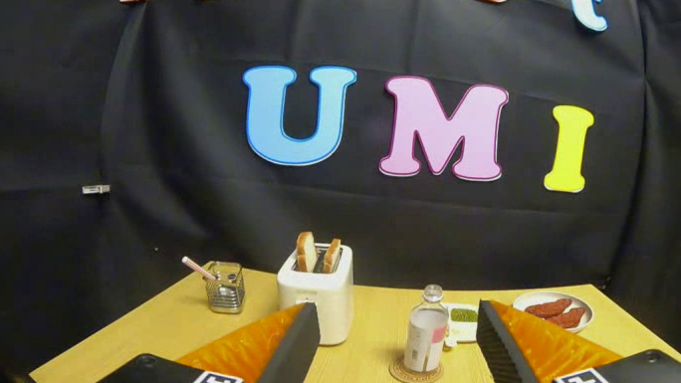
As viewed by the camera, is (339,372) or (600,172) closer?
(339,372)

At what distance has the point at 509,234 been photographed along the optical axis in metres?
0.85

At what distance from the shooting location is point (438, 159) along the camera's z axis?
83.4 cm

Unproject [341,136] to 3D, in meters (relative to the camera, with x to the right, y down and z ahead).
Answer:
(0.001, -0.163, 0.844)

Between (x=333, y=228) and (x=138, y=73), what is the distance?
0.84 m

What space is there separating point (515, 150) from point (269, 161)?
0.69 m

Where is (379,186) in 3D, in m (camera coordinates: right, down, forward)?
(0.102, -0.015, 0.853)

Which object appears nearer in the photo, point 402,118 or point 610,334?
point 610,334

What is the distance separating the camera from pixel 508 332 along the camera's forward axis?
0.10 metres

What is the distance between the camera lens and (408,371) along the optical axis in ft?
1.49

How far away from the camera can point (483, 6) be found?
78.1cm

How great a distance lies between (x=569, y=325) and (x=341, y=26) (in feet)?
3.41

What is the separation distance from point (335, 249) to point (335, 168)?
0.30m

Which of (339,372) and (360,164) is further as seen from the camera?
(360,164)

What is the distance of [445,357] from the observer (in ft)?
1.62

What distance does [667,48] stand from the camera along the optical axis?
2.034 ft

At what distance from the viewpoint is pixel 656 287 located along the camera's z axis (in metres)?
0.67

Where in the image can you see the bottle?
(426, 335)
